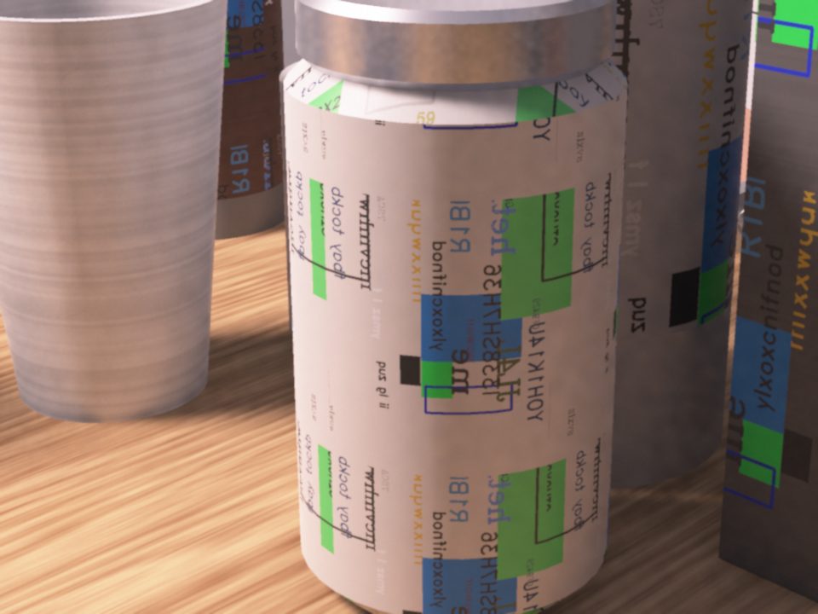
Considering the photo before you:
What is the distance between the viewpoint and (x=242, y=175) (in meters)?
0.57

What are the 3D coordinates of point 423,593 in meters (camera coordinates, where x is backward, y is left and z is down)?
(-0.335, -0.003, 0.059)

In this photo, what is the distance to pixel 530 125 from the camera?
300 millimetres

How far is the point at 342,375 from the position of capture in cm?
32.6

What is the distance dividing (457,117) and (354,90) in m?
0.02

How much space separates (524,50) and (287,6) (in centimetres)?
183.0

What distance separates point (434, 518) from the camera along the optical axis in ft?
1.08

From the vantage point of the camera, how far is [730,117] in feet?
1.25

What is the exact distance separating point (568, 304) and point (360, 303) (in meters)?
0.04

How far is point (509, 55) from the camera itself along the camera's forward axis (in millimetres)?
297

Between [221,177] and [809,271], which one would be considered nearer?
[809,271]

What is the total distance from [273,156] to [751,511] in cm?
27.4

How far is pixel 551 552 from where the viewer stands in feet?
1.11

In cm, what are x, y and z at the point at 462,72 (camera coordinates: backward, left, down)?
(-29.7, -1.0, -4.3)

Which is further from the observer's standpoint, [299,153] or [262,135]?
[262,135]

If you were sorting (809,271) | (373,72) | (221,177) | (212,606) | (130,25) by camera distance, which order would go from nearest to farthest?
(373,72), (809,271), (212,606), (130,25), (221,177)

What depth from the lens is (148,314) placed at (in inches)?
16.89
